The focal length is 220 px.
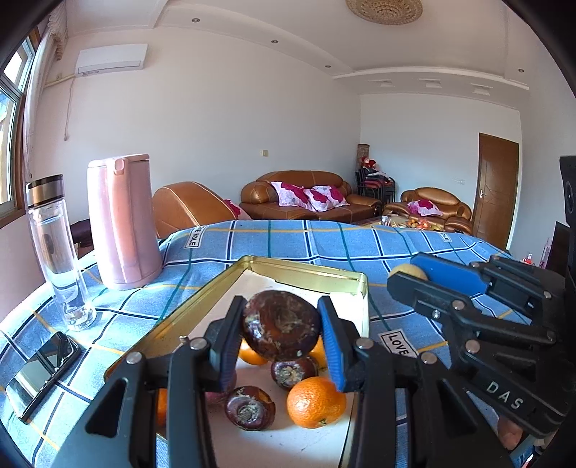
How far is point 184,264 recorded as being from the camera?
0.39 m

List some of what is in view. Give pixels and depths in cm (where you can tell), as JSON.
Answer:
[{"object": "clear glass bottle", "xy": [58, 252]}, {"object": "phone", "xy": [41, 374]}, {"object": "dark brown round fruit", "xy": [282, 326], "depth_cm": 9.4}, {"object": "blue checked cloth", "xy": [288, 238], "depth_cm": 44.6}, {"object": "gold-rimmed tray", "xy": [306, 271], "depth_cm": 33.0}, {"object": "pink kettle", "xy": [122, 223], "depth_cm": 24.4}]

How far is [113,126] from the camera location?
4.848 feet

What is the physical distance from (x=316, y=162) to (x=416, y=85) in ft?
8.34

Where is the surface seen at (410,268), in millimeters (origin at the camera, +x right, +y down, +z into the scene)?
(82, 14, 123)

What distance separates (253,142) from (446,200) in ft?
10.44

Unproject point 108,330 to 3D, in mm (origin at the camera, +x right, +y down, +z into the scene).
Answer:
(-234, 114, 212)

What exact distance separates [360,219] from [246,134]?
1922 mm

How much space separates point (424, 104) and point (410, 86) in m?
0.47

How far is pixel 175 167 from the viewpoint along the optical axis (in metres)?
2.11

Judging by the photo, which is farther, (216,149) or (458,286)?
(216,149)

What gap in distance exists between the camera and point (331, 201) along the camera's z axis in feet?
9.41

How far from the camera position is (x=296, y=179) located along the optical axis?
2963 mm

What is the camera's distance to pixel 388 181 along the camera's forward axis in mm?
3662

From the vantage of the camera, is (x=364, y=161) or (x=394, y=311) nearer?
(x=394, y=311)

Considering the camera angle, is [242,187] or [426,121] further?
[426,121]

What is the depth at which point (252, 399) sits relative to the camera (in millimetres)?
136

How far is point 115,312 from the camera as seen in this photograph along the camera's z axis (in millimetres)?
249
